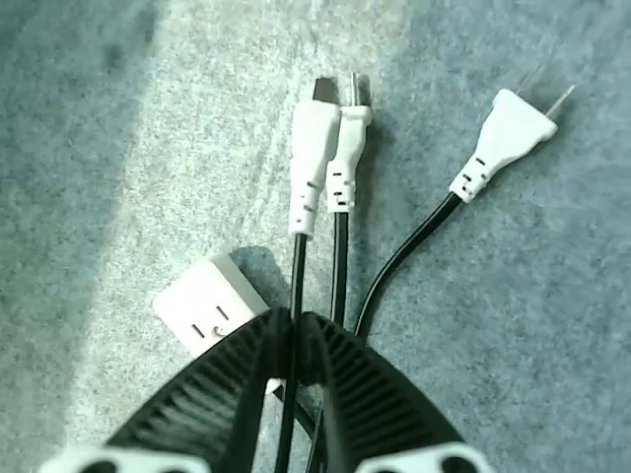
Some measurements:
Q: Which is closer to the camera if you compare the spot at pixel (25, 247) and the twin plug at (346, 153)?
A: Of the spot at pixel (25, 247) and the twin plug at (346, 153), the shallower in depth is the twin plug at (346, 153).
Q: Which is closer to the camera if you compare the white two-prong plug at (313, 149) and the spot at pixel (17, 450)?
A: Of the white two-prong plug at (313, 149) and the spot at pixel (17, 450), the shallower in depth is the white two-prong plug at (313, 149).
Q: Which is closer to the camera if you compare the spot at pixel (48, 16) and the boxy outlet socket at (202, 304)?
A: Of the spot at pixel (48, 16) and the boxy outlet socket at (202, 304), the shallower in depth is the boxy outlet socket at (202, 304).
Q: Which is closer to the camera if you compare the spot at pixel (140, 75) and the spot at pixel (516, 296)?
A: Of the spot at pixel (140, 75) and the spot at pixel (516, 296), the shallower in depth is the spot at pixel (516, 296).
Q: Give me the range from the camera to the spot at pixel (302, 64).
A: Relative to the camera, the spot at pixel (302, 64) sits at a depth of 7.2 in.
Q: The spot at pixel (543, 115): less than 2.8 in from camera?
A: no
